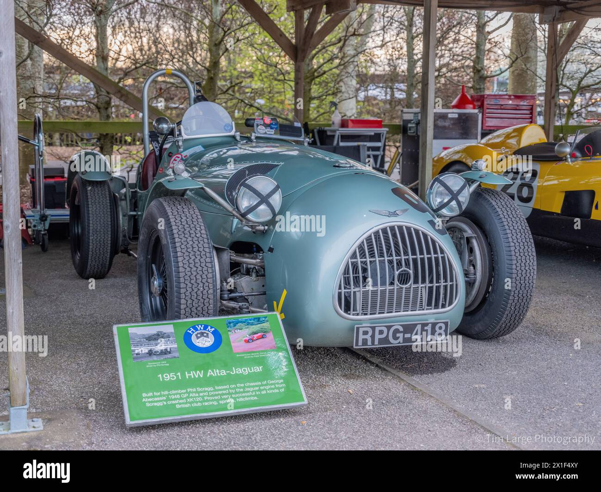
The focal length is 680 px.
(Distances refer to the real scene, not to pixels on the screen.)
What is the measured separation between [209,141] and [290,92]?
395 inches

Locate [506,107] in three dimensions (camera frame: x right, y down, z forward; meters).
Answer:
(3.51, -2.36, 11.66)

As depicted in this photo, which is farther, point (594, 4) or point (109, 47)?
point (109, 47)

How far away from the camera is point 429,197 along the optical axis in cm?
404

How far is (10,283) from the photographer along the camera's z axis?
2992 millimetres

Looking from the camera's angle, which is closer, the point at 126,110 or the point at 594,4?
the point at 594,4

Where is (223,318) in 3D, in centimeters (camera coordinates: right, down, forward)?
(-39, 37, 346)

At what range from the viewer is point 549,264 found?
695 cm

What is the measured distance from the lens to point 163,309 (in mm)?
4234

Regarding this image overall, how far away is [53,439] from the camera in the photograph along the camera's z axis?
9.70 feet

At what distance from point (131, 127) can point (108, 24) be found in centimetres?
408

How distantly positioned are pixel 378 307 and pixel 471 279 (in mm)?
1035

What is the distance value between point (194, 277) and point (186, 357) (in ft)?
1.57

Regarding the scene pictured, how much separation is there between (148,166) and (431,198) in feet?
8.95

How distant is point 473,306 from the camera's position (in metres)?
4.34

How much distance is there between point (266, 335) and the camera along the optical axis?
344 cm

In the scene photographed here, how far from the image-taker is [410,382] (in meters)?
3.73

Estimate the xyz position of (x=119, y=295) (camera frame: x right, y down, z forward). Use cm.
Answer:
(-148, 40, 557)

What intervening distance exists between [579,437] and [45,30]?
37.1 feet
